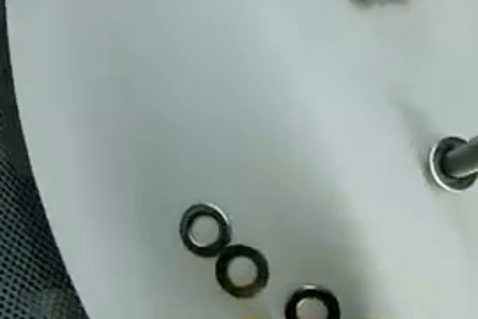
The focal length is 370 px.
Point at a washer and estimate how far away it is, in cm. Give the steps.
Location: (309, 293)
Endpoints: (284, 311), (339, 311)
Apparent size = 339 - 284 = 55 px
Physical size ~ 2.0 cm
Distance = focal length * physical size / apparent size = 370 * 2.0 / 55 = 13.5 cm
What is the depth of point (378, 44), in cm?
14.4
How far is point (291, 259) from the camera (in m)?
0.132
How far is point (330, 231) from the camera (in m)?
0.133
